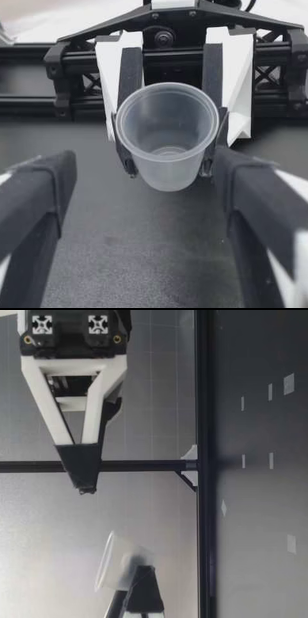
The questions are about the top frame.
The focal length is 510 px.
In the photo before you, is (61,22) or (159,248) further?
(61,22)

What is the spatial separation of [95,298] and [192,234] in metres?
0.11

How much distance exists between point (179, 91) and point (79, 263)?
23.7 centimetres

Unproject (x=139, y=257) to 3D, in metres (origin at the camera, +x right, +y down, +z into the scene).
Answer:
(-0.012, 0.087, 0.419)

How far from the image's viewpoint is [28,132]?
0.60m

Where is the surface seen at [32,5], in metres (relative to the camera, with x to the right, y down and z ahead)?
(-0.184, -0.225, 0.763)

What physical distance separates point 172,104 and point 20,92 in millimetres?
503

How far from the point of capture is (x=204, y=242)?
433mm

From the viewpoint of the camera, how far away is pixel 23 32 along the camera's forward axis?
2.570ft

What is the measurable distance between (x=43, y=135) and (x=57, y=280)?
0.774 feet

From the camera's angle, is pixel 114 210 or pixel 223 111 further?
pixel 114 210

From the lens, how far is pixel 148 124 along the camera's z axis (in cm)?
23.3

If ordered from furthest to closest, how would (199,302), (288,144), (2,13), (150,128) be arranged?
(2,13), (288,144), (199,302), (150,128)

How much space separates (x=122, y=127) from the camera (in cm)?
21.6

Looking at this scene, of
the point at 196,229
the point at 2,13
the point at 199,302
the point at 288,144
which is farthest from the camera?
the point at 2,13

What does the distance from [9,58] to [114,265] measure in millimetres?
476

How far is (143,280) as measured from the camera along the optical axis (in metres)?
0.40

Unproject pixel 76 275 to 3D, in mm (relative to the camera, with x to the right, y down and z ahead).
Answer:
(-62, 98, 403)

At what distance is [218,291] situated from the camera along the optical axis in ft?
1.27

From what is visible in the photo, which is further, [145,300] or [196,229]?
[196,229]

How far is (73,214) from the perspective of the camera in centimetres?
46.9

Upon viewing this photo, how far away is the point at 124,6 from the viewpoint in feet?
2.55

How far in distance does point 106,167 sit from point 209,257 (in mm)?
167
